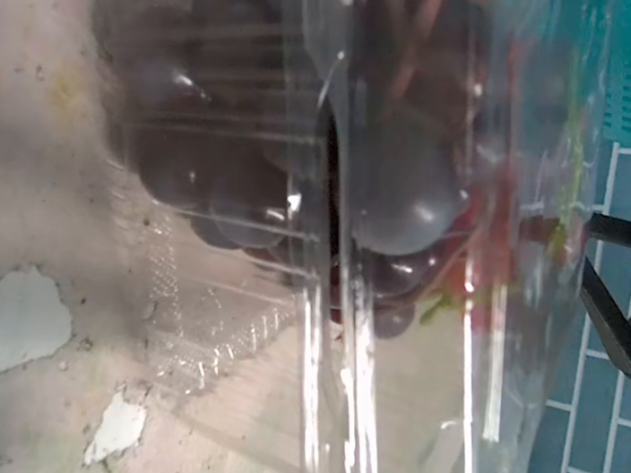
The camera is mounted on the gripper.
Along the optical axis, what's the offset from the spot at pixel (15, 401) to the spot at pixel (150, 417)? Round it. That's about 0.03 m.
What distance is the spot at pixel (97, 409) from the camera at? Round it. Approximately 0.12 m.
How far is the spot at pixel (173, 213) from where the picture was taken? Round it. Close to 0.12 m.
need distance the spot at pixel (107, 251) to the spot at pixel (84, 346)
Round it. About 0.02 m, straight-line.
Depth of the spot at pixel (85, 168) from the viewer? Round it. I'd say 0.11 m.
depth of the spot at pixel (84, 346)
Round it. The depth is 0.12 m.
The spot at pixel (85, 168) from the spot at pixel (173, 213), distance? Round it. It's about 0.02 m.
